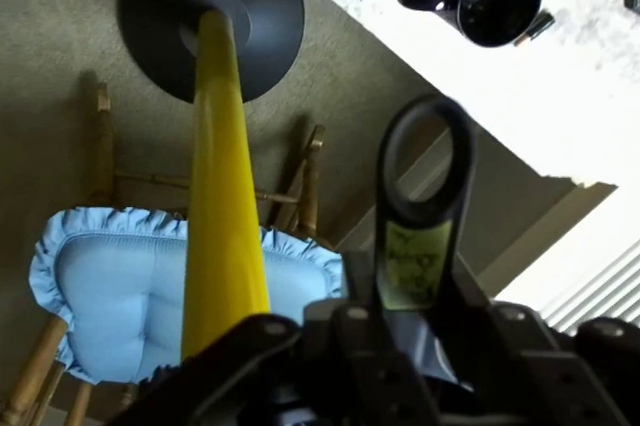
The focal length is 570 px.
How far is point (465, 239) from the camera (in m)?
1.136
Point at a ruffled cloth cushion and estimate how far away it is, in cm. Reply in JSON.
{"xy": [108, 267], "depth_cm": 86.1}
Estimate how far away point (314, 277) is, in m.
0.915
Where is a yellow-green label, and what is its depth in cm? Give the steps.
Location: (413, 246)
Endpoints: (385, 260), (442, 268)
Span in pixels = √((442 - 385)² + (268 - 260)²) = 58 px
True span ≈ 1.5 cm
Distance = focal length × true span / span in pixels = 570 × 1.5 / 58 = 14.7 cm
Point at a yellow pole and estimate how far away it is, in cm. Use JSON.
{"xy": [225, 278], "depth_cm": 40.3}
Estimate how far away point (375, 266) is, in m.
0.148
